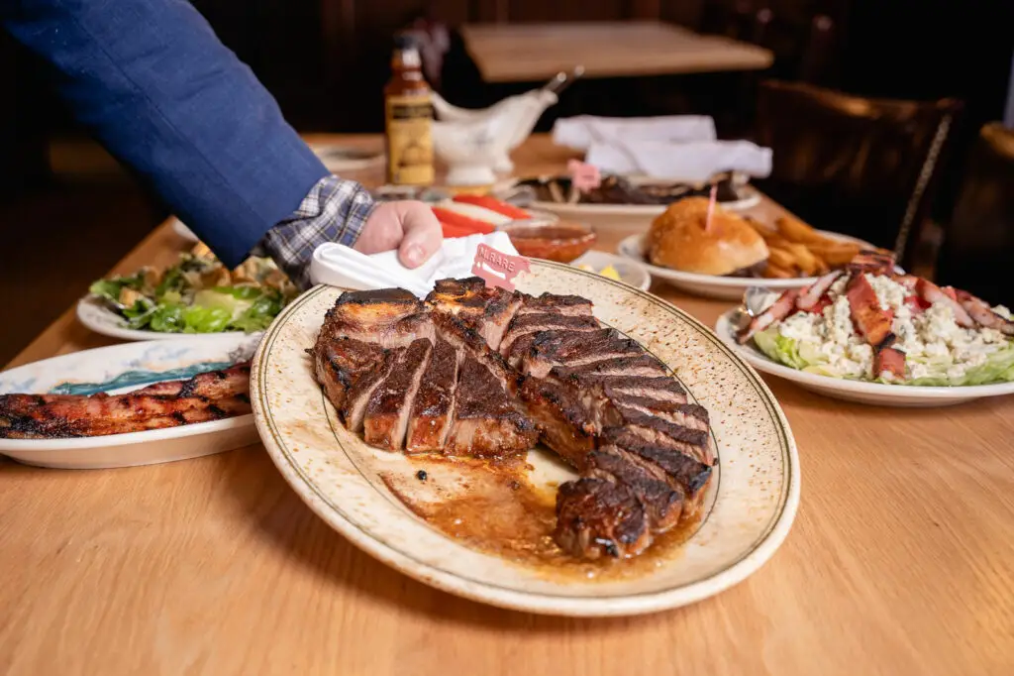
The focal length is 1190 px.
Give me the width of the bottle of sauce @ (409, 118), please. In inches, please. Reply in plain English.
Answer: Width-wise, the bottle of sauce @ (409, 118) comes in at 2.4 in.
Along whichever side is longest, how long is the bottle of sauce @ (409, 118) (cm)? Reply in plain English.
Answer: The overall length of the bottle of sauce @ (409, 118) works out to 19.2 cm.
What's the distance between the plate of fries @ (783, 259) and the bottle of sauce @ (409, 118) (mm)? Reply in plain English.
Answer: The plate of fries @ (783, 259) and the bottle of sauce @ (409, 118) are 567 mm apart.
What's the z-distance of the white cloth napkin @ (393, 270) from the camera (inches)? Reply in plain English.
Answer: From where the picture was taken, the white cloth napkin @ (393, 270) is about 38.4 in away.
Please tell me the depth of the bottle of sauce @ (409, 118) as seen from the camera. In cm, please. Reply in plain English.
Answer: The range from the camera to the bottle of sauce @ (409, 118) is 153.4 cm.
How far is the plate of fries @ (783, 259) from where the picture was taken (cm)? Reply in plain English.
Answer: The range from the camera to the plate of fries @ (783, 259) is 119.0 cm.
